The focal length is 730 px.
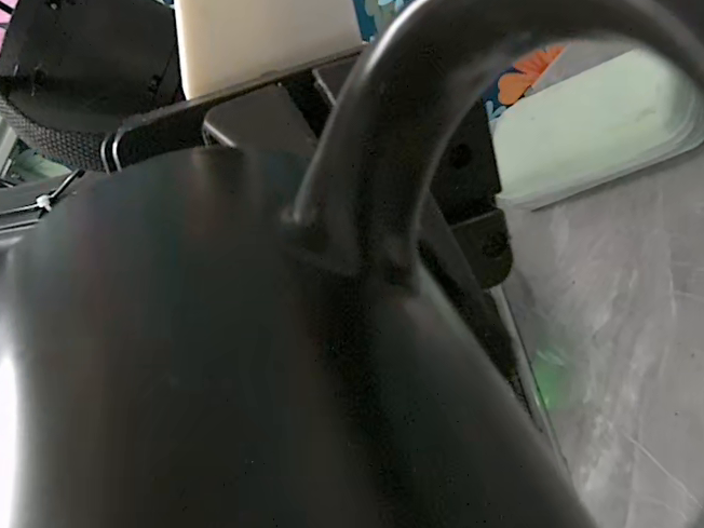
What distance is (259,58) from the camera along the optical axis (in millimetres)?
180

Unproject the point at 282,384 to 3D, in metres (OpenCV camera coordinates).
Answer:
(-0.007, 0.011, 0.073)

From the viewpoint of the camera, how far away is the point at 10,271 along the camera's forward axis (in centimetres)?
9.3

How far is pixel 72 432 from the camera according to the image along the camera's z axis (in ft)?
0.233

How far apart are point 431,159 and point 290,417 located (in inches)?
1.37

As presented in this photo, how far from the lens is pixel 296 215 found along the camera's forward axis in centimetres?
9.0

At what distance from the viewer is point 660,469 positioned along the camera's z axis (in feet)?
1.368

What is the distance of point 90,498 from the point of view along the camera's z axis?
0.216ft

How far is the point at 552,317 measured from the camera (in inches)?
20.64

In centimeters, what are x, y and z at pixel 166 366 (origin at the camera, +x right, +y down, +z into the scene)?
(-1.9, 0.9, 7.4)

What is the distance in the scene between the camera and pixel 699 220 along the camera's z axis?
0.451 m

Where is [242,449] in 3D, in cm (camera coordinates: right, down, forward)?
(-1.0, 1.5, 6.7)

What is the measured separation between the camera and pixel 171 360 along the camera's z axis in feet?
0.243
